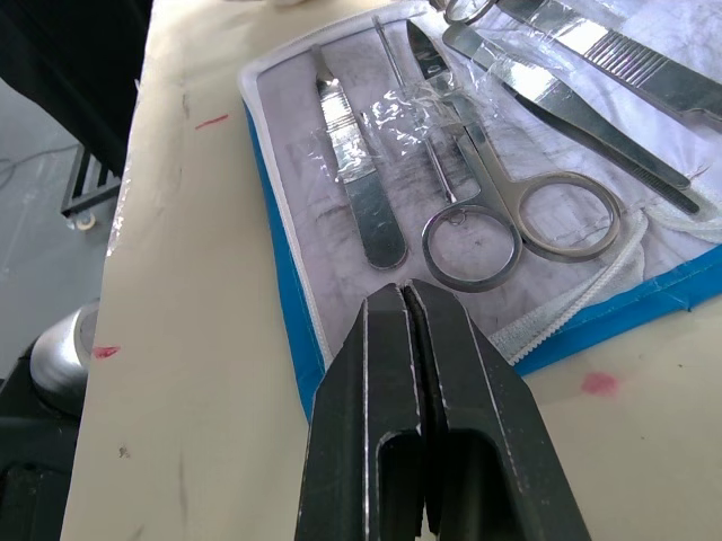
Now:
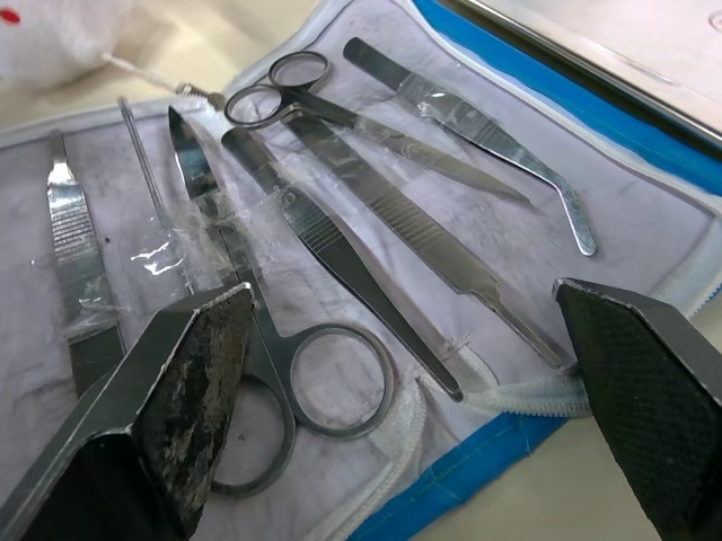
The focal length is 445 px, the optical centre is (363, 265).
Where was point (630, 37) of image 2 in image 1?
out of view
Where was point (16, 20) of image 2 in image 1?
out of view
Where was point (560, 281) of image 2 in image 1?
out of view
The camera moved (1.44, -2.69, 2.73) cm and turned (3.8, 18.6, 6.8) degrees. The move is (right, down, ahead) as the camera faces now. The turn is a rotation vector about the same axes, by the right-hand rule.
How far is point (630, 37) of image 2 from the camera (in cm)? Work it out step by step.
In image 1: out of view, so can't triangulate
Depth: about 15.4 cm
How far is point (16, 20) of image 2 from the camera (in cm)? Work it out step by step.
In image 1: out of view, so can't triangulate
Depth: about 18.0 cm
